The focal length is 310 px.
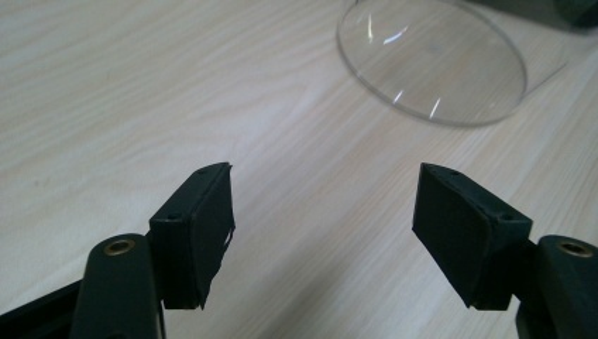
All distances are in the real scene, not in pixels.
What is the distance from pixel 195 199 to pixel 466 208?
0.226 ft

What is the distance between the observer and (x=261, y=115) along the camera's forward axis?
0.178 meters

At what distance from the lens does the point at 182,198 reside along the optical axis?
0.269ft

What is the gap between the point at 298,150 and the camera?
169mm

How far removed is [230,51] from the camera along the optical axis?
20.1 centimetres

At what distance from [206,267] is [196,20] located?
7.47 inches

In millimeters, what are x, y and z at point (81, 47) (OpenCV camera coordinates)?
(-135, -76, 188)

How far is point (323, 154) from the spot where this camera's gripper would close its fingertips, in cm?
5.9

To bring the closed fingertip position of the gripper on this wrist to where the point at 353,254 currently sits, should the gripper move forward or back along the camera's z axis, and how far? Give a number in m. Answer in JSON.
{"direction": "forward", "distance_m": 0.031}

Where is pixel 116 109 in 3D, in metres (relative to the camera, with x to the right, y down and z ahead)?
(-0.101, -0.033, 0.169)

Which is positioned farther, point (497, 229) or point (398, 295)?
point (398, 295)

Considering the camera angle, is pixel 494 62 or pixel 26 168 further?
pixel 494 62

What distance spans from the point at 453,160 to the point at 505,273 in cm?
12.1

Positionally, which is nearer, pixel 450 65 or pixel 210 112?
pixel 210 112

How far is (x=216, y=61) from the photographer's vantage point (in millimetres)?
195

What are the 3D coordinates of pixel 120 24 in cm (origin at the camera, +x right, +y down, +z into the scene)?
(-11.9, -9.6, 20.2)

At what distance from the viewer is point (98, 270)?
0.062 meters

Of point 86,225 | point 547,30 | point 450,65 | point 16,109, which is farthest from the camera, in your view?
point 547,30

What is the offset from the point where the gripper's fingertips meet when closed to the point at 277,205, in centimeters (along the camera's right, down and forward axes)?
(-2.1, 1.0, 3.8)

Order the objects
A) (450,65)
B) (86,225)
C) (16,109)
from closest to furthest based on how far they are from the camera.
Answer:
1. (86,225)
2. (16,109)
3. (450,65)

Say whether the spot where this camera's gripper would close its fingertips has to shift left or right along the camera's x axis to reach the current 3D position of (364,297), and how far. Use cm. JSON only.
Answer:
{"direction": "right", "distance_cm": 1.9}

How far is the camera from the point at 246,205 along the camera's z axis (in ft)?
0.493

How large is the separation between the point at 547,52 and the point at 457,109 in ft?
0.377

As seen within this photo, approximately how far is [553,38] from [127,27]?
0.327 meters

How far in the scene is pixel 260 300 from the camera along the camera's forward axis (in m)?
0.130

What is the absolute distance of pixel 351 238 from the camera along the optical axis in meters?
0.148

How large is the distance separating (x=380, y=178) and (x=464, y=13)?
0.187m
